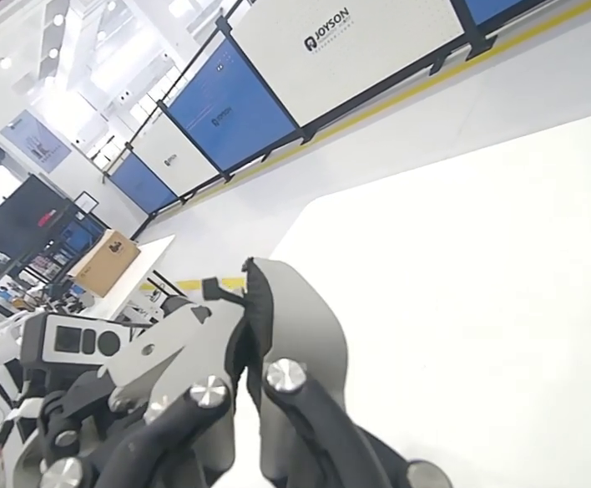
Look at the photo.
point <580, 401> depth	0.239m
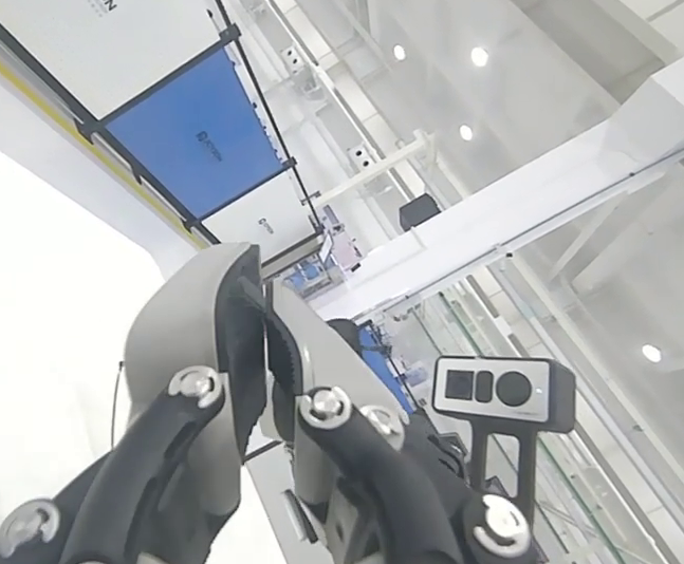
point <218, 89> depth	1.991m
